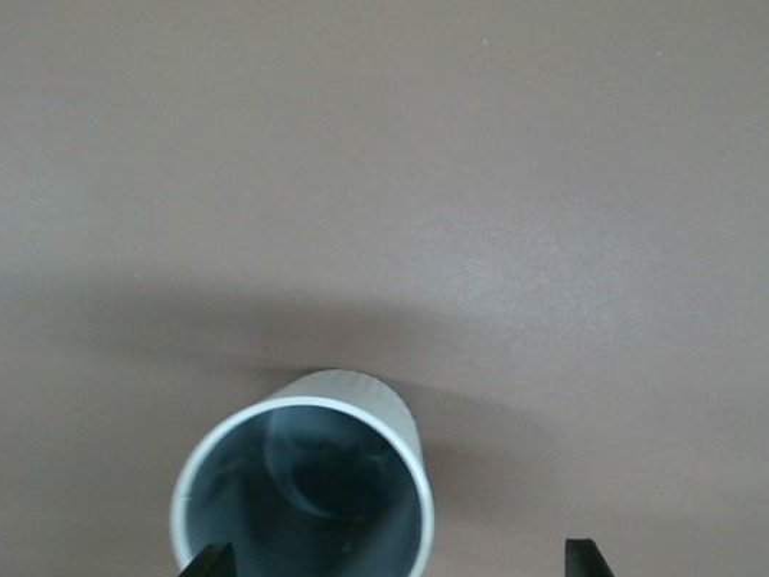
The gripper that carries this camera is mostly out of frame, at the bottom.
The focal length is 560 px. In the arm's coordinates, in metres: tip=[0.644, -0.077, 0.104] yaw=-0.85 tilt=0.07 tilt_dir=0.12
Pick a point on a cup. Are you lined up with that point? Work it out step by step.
Cup: at (310, 479)
Where the gripper would land: (405, 461)
Offset right in the picture ≈ -0.044 m
Offset up in the picture ≈ -0.008 m
Picture right, in the arm's axes = (cos(yaw), sin(yaw)) = (cos(-0.85), sin(-0.85)) = (0.660, -0.751)
Picture up, in the arm's axes = (-sin(yaw), cos(yaw)) = (0.751, 0.660)
Move = offset right · picture right + offset up · picture up = -0.044 · (0.660, -0.751) + (-0.008) · (0.751, 0.660) = (-0.035, 0.028) m
New position = tip + move = (0.644, -0.077) + (-0.035, 0.028) = (0.609, -0.049) m
Distance to move = √((-0.035)² + 0.028²) = 0.045 m
Lined up (within 0.02 m)? 0.045 ≥ 0.02, so no
